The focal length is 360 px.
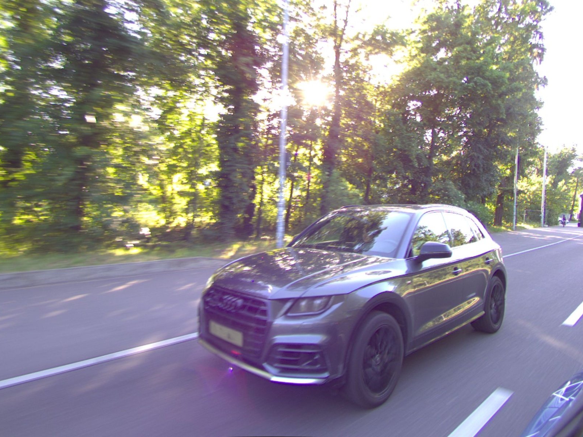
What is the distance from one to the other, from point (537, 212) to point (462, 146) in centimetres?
2899

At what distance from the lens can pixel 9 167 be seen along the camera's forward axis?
32.6ft

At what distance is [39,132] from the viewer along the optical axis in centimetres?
786

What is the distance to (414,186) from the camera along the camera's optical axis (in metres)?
29.0

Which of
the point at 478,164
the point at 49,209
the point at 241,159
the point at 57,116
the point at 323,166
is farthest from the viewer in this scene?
the point at 478,164

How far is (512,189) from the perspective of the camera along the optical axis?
3649 centimetres

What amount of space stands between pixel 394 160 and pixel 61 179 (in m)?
18.1

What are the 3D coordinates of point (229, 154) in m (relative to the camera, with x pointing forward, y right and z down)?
(13.51, -2.37, -2.32)

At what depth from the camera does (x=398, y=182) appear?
2612 cm

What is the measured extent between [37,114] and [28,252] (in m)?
3.25

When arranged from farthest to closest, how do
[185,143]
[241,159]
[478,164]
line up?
1. [478,164]
2. [185,143]
3. [241,159]

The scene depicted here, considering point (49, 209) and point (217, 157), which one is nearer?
point (49, 209)

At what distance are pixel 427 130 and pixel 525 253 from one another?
13.6m

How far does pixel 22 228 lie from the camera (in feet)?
26.7

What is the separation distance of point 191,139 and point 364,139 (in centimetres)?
984

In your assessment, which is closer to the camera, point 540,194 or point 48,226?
point 48,226

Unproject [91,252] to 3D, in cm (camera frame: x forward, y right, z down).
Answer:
(917, -520, 87)

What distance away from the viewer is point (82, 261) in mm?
8355

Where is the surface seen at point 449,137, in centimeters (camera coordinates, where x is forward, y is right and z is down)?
(2832, 1209, -598)

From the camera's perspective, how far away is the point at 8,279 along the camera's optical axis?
6.89 m

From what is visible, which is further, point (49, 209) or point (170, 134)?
point (170, 134)

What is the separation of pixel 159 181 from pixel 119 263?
10.3m

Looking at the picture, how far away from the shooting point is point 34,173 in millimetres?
7948
